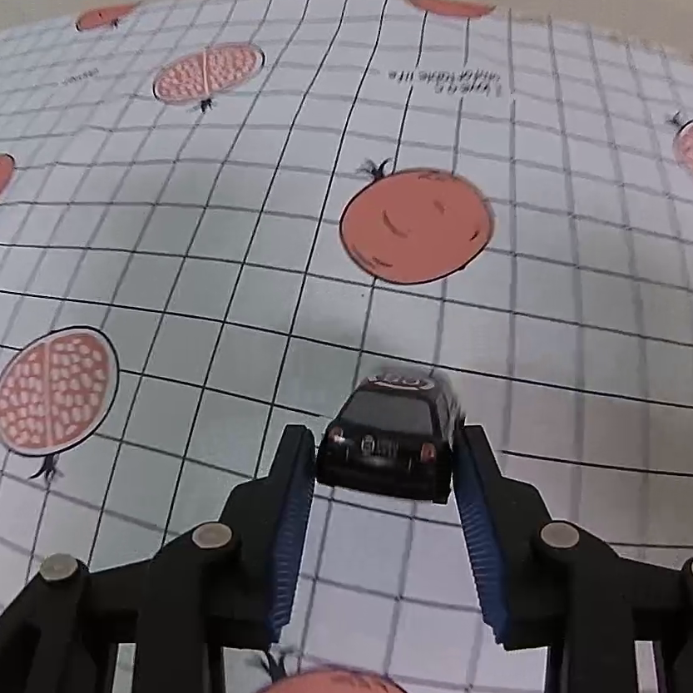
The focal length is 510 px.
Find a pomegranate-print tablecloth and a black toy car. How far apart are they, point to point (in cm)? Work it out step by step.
Pomegranate-print tablecloth: pixel (181, 271), depth ≈ 22.1 cm
Black toy car: pixel (391, 443), depth ≈ 11.1 cm
Difference across the image ≈ 10.4 cm
Depth difference = 22.1 - 11.1 = 11.0 cm
Distance = sqrt(difference across the image^2 + depth difference^2) = sqrt(10.4^2 + 11.0^2) = 15.1 cm
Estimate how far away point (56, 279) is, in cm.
22.1
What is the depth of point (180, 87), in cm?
28.8
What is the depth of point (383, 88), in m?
0.28
